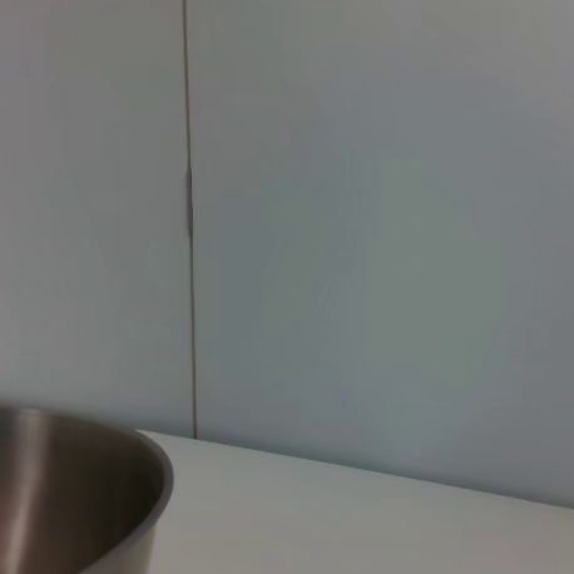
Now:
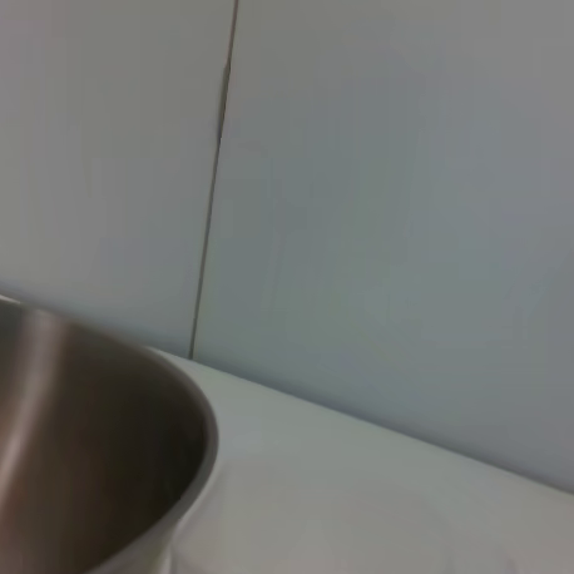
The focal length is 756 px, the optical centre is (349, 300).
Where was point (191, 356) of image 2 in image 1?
[194, 436]
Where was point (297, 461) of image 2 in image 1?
[292, 516]
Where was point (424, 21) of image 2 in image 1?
[348, 109]
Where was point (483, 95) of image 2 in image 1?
[409, 163]
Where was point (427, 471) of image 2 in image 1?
[414, 507]
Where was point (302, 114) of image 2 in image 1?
[258, 203]
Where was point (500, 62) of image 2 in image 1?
[418, 132]
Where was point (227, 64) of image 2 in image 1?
[187, 170]
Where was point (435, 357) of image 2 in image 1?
[410, 402]
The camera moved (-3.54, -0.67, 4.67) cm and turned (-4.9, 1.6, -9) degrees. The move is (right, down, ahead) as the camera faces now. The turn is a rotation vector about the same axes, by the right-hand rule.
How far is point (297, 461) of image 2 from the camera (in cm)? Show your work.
In image 1: (292, 516)
Lens distortion: small
With the camera's turn undone = (292, 516) rotated by (4.9, -1.6, 9) degrees = (245, 435)
Parallax in x = 245 - 297 = -52 px
Pixels from centre = 245 - 349 = -104 px
Depth = (focal length * move right - pixels from centre * move ahead) / parallax = (756 * (-3.54) - (-104) * 4.67) / (-52) = (-2676.24 - (-485.68)) / (-52) = -2190.56 / (-52) = 42.1 cm
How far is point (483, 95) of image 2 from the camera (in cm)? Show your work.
In image 1: (409, 163)
Lens distortion: small
With the camera's turn undone = (409, 163) rotated by (4.9, -1.6, 9) degrees = (415, 105)
Parallax in x = 415 - 483 = -68 px
Pixels from centre = 415 - 349 = 66 px
Depth = (focal length * move right - pixels from centre * move ahead) / parallax = (756 * (-3.54) - 66 * 4.67) / (-68) = (-2676.24 - 308.22) / (-68) = -2984.46 / (-68) = 43.9 cm
